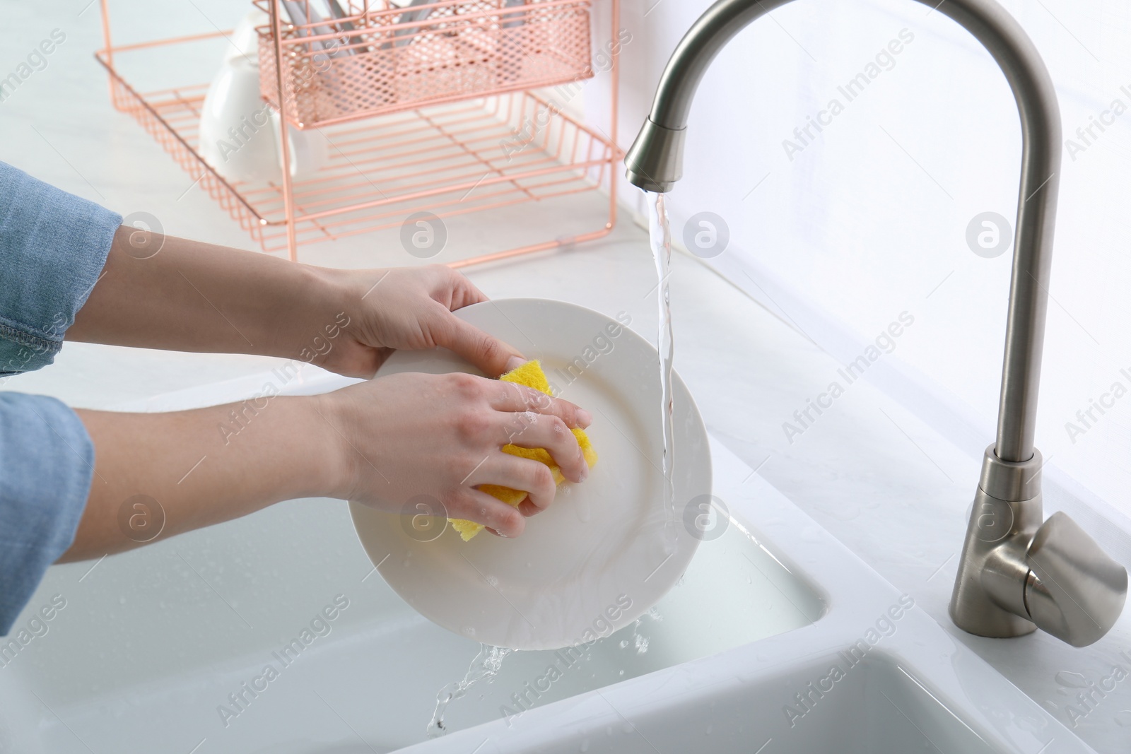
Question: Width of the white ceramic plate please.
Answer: It's about 235 mm across.

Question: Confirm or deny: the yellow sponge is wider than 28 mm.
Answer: Yes.

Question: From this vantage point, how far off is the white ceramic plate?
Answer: Close to 1107 mm.

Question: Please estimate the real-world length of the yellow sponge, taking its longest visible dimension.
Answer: Looks like 114 mm.

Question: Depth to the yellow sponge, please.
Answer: Somewhere near 1069 mm.

